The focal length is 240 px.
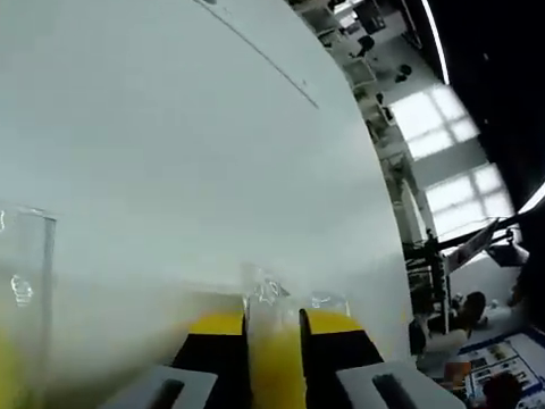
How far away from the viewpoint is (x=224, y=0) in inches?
9.33

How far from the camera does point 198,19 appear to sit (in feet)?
0.58

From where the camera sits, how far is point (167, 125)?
121mm

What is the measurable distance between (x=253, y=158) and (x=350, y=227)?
0.585 ft

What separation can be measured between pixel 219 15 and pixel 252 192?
221 mm

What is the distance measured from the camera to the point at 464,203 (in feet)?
11.39

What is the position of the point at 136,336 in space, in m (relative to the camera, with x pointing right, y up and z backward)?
(-0.055, -0.053, -0.075)

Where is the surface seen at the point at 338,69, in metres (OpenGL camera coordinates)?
(0.271, 0.551, -0.849)

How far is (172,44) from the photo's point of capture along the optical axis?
0.14m

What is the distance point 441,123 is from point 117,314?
5.62 meters

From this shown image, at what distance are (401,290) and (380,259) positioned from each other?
0.546 ft

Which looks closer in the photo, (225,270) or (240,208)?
(225,270)

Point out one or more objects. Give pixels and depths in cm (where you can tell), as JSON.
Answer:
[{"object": "white worktop", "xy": [158, 131], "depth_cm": 11.5}, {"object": "yellow block", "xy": [277, 375]}]

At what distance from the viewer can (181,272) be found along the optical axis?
103 millimetres

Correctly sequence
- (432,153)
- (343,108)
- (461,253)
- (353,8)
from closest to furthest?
1. (343,108)
2. (461,253)
3. (353,8)
4. (432,153)

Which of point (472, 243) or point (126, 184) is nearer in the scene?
point (126, 184)

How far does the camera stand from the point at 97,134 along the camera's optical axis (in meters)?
0.09

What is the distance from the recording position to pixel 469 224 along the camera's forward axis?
329.7cm
